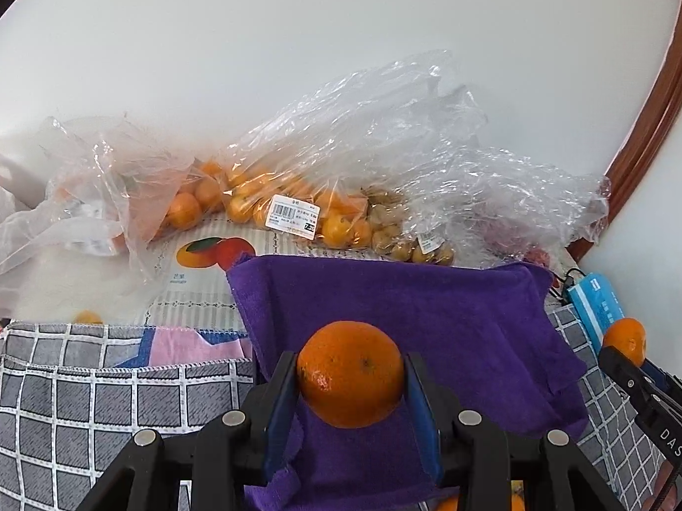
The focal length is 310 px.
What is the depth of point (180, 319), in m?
0.233
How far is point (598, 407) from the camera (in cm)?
28.0
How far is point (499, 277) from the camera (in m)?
0.341
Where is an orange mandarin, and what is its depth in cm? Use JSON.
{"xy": [351, 373], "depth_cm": 9.8}
